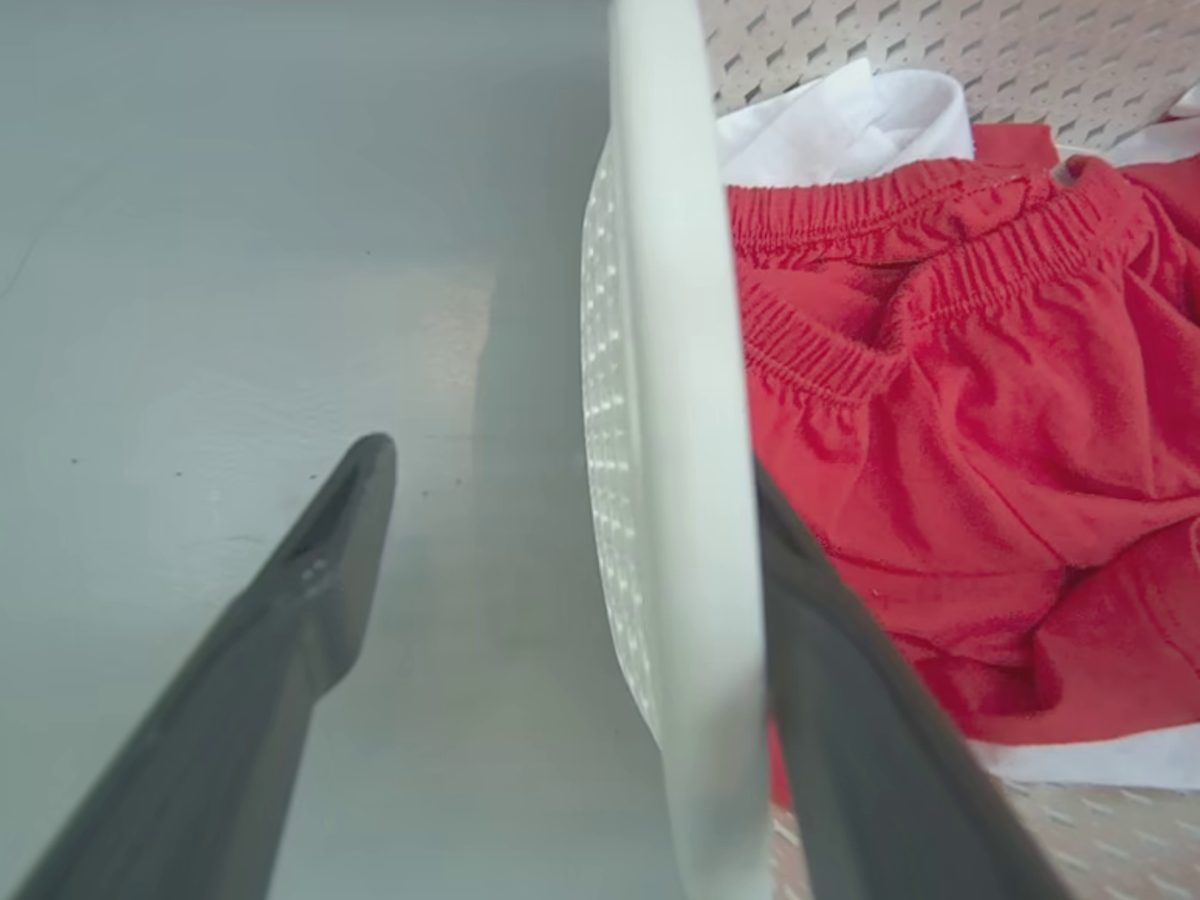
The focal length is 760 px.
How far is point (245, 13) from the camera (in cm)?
24.2
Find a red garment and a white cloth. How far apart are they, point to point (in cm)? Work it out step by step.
Red garment: pixel (1035, 341), depth ≈ 19.5 cm
White cloth: pixel (857, 124), depth ≈ 21.2 cm
Offset in the image plane ≈ 7.5 cm
Depth offset = 21.2 − 19.5 = 1.7 cm
Straight-line distance = √(offset in the image plane² + depth offset²) = √(7.5² + 1.7²) = 7.7 cm
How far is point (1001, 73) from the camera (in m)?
0.213
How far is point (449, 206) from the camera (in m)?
0.249
